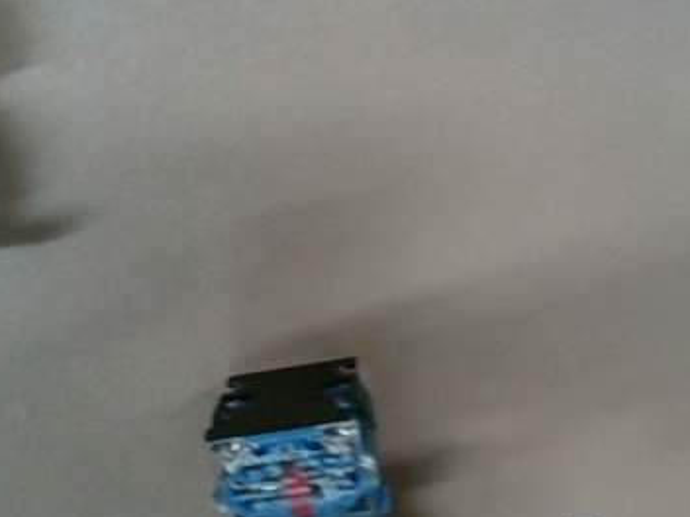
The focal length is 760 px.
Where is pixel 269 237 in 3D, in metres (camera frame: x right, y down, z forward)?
(-0.017, -0.005, 0.174)

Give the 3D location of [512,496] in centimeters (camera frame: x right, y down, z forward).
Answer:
(4.4, 6.3, 19.7)

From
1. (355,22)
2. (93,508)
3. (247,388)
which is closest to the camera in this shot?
(355,22)

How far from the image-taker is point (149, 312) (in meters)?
0.181

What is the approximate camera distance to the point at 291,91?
0.533ft

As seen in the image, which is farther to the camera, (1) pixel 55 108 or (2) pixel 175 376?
(2) pixel 175 376

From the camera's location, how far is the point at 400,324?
0.594 feet

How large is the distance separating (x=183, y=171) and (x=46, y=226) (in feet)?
0.112

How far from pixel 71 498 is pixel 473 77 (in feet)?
0.476

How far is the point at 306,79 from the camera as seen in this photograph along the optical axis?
162mm

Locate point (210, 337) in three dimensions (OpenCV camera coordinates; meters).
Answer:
(-0.032, 0.019, 0.184)

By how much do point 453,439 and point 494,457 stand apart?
0.47 inches

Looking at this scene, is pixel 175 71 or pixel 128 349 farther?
pixel 128 349

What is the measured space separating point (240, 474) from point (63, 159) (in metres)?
0.078

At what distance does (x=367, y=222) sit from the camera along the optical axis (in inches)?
6.79

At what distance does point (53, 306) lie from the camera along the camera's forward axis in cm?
18.1

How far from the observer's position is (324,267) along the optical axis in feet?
0.579

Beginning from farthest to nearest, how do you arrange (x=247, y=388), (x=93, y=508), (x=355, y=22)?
(x=93, y=508), (x=247, y=388), (x=355, y=22)

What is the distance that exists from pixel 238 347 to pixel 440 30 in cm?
8.7

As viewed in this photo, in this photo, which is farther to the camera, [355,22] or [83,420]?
[83,420]

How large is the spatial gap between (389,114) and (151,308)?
0.071m

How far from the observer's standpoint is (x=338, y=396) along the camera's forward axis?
0.169 metres

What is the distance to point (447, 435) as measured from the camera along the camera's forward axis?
191 mm
